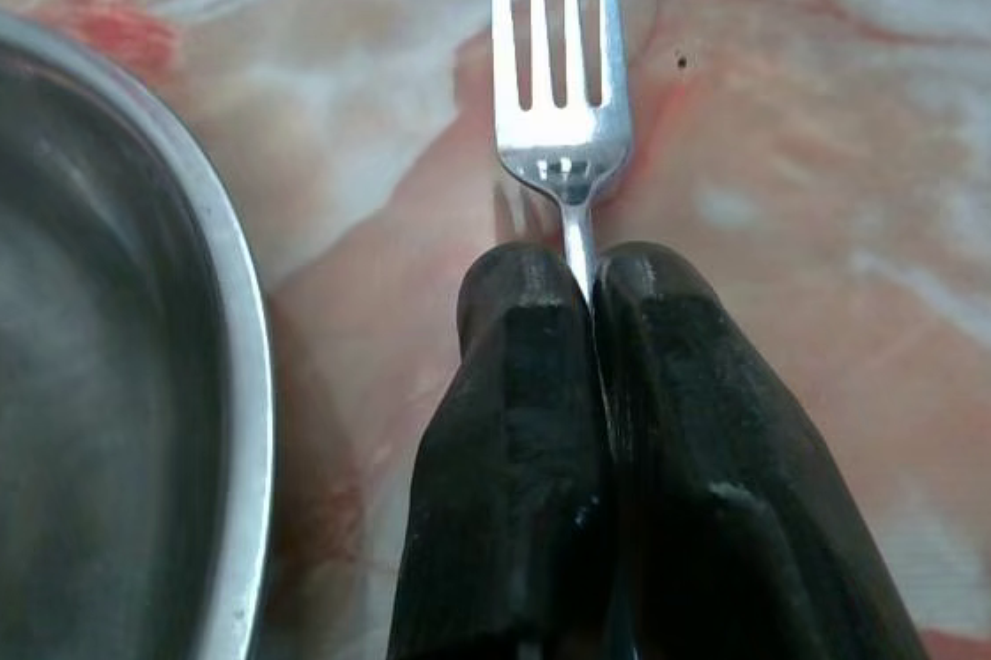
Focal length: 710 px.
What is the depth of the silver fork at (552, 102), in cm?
13.2
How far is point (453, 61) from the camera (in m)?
0.159
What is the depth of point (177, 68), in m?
0.163
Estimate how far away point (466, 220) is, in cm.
13.3
